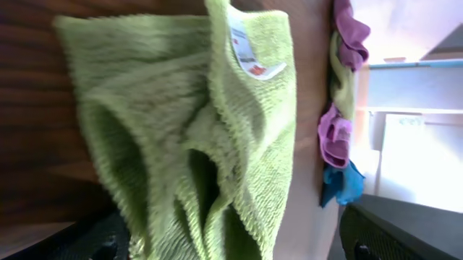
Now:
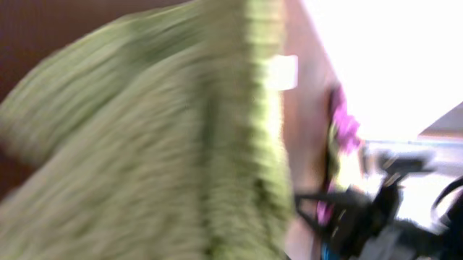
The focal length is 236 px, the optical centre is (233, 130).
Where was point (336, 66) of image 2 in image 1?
out of view
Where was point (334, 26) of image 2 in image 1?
out of view
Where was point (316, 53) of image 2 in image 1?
out of view
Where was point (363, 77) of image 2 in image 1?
out of view
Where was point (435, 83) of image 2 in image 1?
out of view
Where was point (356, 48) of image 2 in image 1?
out of view
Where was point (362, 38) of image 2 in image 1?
out of view
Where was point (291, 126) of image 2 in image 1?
hidden
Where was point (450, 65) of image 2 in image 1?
out of view
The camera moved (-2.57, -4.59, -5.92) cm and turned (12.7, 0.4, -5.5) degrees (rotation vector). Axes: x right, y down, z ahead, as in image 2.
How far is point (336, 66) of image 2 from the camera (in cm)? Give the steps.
Match in image 1: out of view, so can't triangulate
Depth ~ 62.3 cm
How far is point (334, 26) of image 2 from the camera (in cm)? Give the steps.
Match in image 1: out of view, so can't triangulate
Depth ~ 45.4 cm
